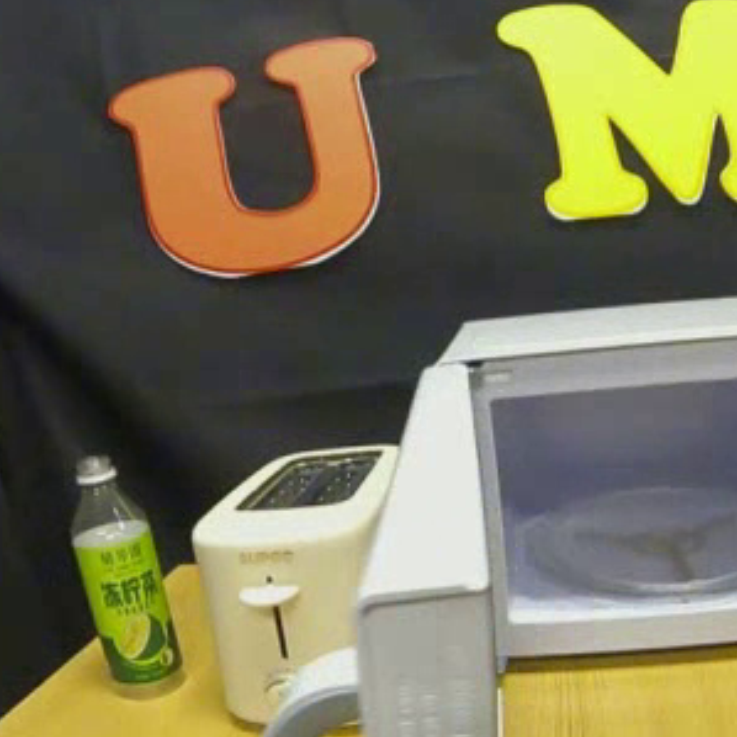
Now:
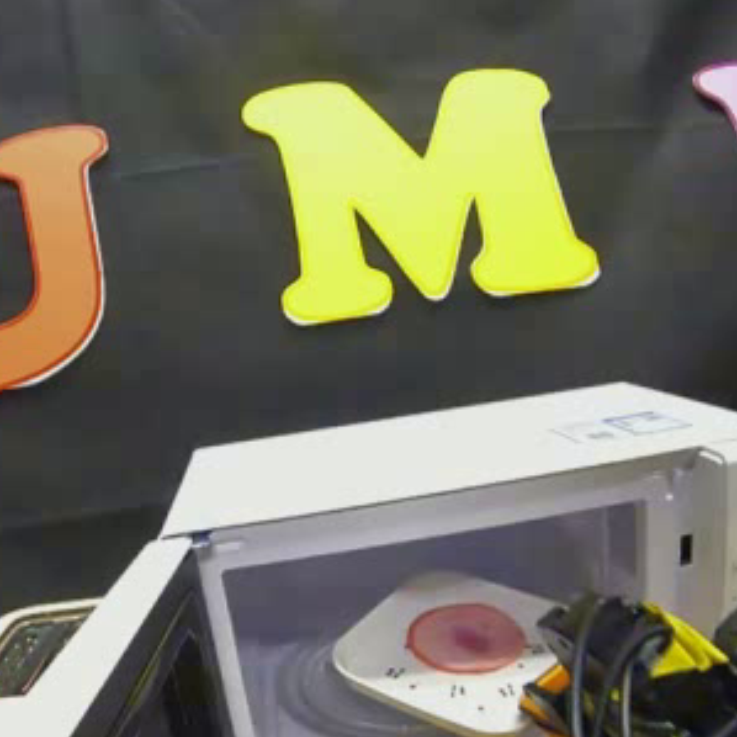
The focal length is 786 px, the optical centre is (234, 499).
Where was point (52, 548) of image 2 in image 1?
[325, 412]
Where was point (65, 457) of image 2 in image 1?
[339, 332]
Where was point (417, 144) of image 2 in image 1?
[662, 62]
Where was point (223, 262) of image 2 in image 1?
[487, 162]
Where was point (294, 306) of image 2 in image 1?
[556, 204]
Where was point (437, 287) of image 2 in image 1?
[689, 192]
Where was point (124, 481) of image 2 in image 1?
[394, 356]
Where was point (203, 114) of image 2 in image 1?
[461, 30]
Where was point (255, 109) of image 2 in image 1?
[508, 27]
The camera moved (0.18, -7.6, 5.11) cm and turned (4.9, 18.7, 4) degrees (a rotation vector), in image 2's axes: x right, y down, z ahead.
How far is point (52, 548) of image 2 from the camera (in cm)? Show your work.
In image 1: (325, 412)
Lens distortion: too large to triangulate
Estimated depth ≈ 74.9 cm
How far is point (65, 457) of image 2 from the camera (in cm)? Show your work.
In image 1: (339, 332)
Lens distortion: too large to triangulate
Estimated depth ≈ 73.8 cm
